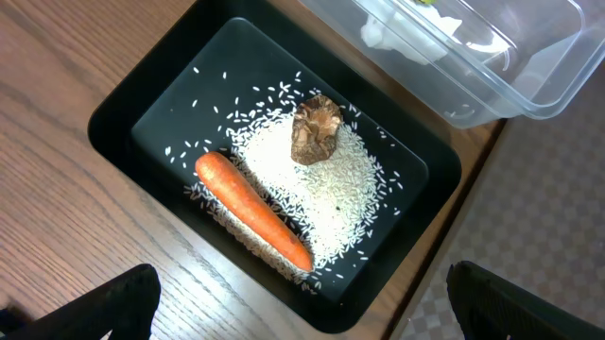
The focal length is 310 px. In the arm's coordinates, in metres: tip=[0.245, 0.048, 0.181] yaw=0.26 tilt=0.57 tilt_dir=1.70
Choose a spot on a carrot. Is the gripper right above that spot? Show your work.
Carrot: pixel (253, 210)
Spot straight below the gripper: (287, 230)
Error right in the picture: about -0.029 m
Error up in the picture: about 0.017 m
Picture right, in the arm's axes = (cos(yaw), sin(yaw)) = (cos(0.26), sin(0.26)) = (0.966, 0.257)
Picture up, in the arm's axes = (-sin(yaw), cos(yaw)) = (-0.257, 0.966)
Move = error right * picture right + error up * picture up = -0.029 * (0.966, 0.257) + 0.017 * (-0.257, 0.966) = (-0.032, 0.009) m
Goal = tip + move = (0.245, 0.048) + (-0.032, 0.009) = (0.213, 0.057) m
Length of the move = sqrt((-0.032)^2 + 0.009^2) = 0.033 m
Lined up (within 0.02 m)? 0.033 >= 0.02, so no
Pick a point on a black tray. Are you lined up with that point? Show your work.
Black tray: pixel (124, 117)
Spot straight below the gripper: (287, 230)
Error right in the picture: about -0.146 m
Error up in the picture: about 0.098 m
Picture right, in the arm's axes = (cos(yaw), sin(yaw)) = (cos(0.26), sin(0.26)) = (0.966, 0.257)
Picture up, in the arm's axes = (-sin(yaw), cos(yaw)) = (-0.257, 0.966)
Move = error right * picture right + error up * picture up = -0.146 * (0.966, 0.257) + 0.098 * (-0.257, 0.966) = (-0.166, 0.057) m
Goal = tip + move = (0.245, 0.048) + (-0.166, 0.057) = (0.079, 0.105) m
Length of the move = sqrt((-0.166)^2 + 0.057^2) = 0.176 m
Lined up (within 0.02 m)? 0.176 >= 0.02, so no
